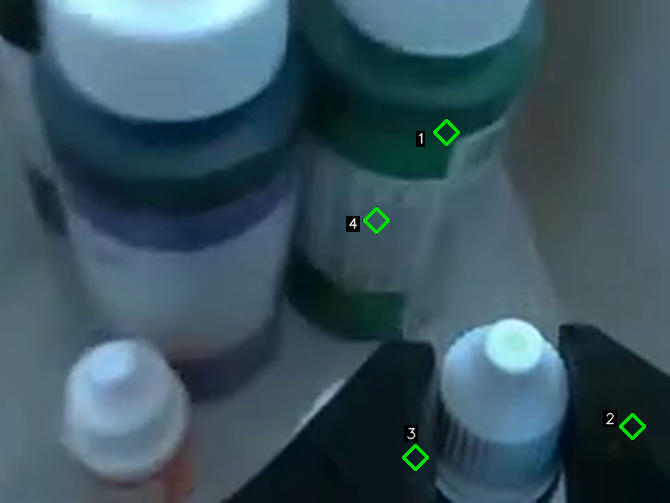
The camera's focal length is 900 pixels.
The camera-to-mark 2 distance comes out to 77 millimetres.
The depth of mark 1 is 124 millimetres.
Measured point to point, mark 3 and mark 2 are 19 millimetres apart.
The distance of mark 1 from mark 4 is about 27 millimetres.
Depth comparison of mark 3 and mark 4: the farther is mark 4.
